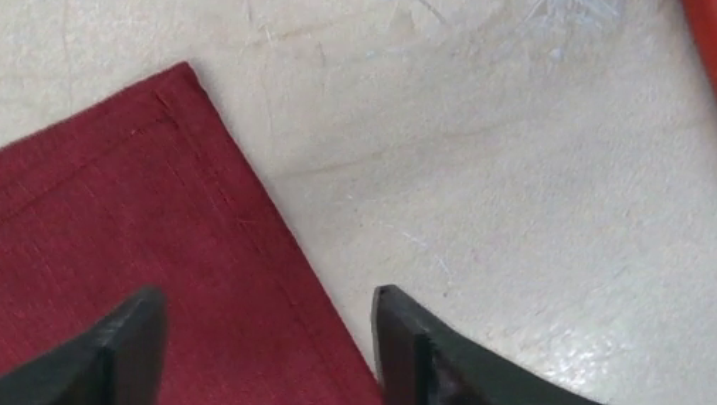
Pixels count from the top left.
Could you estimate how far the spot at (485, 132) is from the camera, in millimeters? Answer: 204 millimeters
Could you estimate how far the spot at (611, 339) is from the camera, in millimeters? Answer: 210 millimeters
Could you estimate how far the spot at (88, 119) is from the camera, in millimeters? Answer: 190 millimeters
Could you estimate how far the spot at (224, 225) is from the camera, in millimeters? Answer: 195 millimeters
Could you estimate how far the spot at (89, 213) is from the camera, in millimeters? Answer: 190 millimeters
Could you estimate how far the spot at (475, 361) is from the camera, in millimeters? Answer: 99 millimeters
